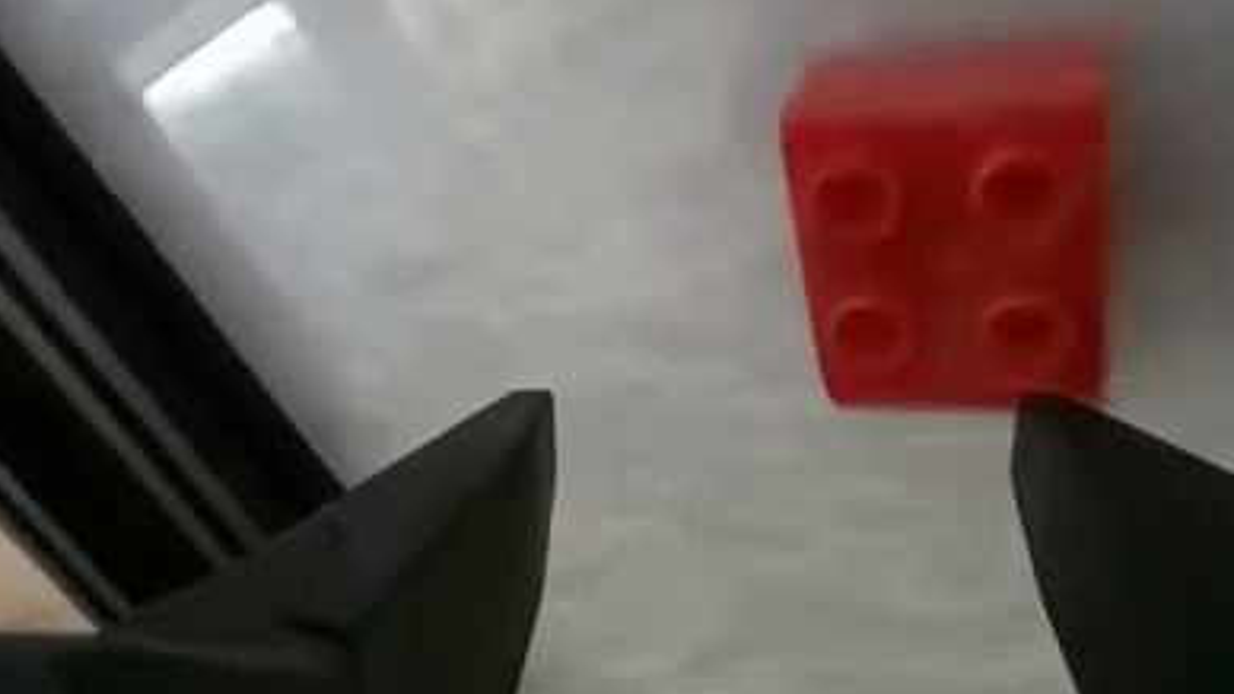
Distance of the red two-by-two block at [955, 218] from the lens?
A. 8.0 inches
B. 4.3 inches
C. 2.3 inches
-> B
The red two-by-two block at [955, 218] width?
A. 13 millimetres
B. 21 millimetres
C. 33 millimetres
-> C
